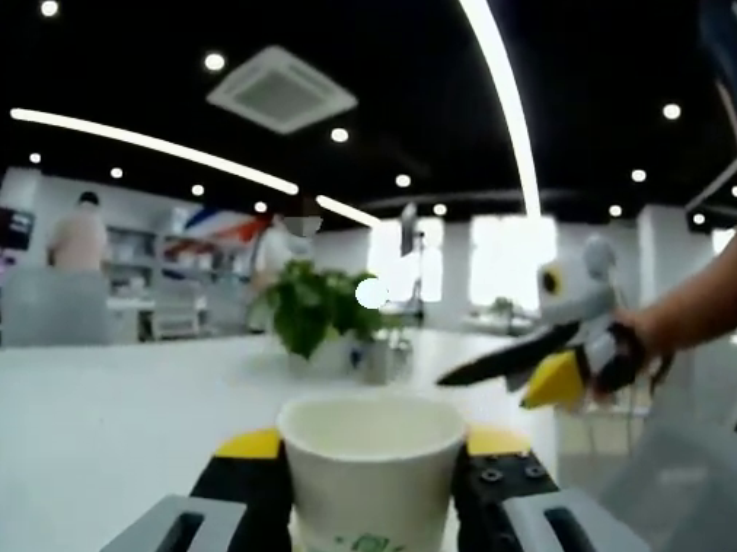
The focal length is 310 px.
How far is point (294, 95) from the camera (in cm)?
201.7
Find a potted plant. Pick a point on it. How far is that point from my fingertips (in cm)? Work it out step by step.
Where the fingertips would meet: at (357, 416), depth ≈ 12.4 cm
Potted plant: at (321, 324), depth ≈ 72.8 cm
Ahead = object depth − fingertip depth = 72.8 − 12.4 = 60.4 cm
Right of the fingertips ≈ -9.8 cm
Down from the fingertips ≈ 1.4 cm
Distance = √(ahead² + right² + down²) = √(60.4² + (-9.8)² + 1.4²) = 61.2 cm
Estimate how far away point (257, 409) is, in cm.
51.5
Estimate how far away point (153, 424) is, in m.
0.372
